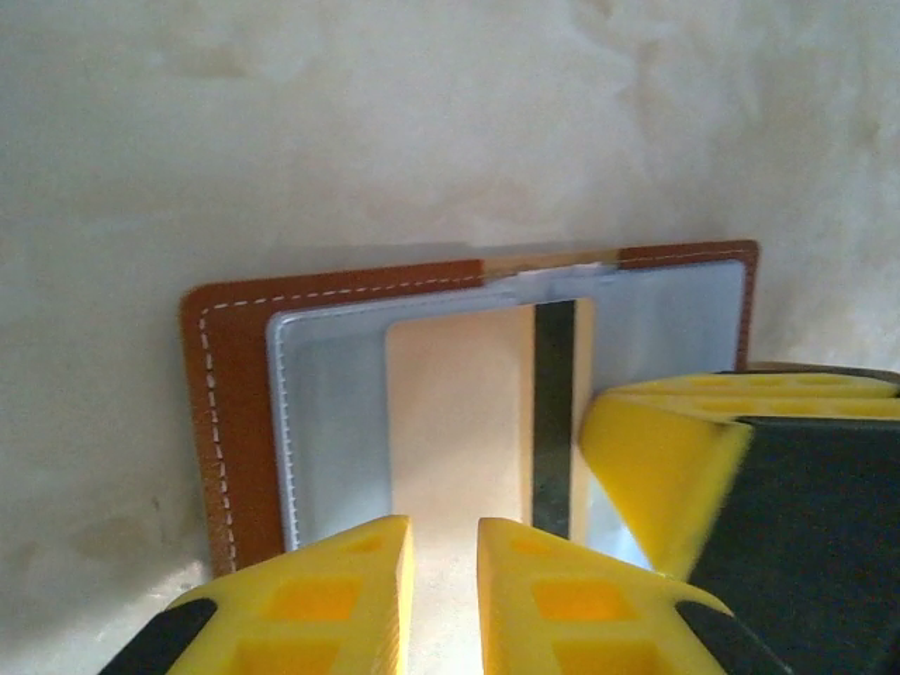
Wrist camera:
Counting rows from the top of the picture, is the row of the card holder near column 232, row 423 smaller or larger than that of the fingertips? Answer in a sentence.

The row number is smaller for the card holder near column 232, row 423.

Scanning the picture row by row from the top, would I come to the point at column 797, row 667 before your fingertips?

Nope.

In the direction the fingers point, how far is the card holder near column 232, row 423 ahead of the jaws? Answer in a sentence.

In the pointing direction, the distance still to close between the jaws and the card holder near column 232, row 423 is 6 mm.

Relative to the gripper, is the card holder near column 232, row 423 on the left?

yep

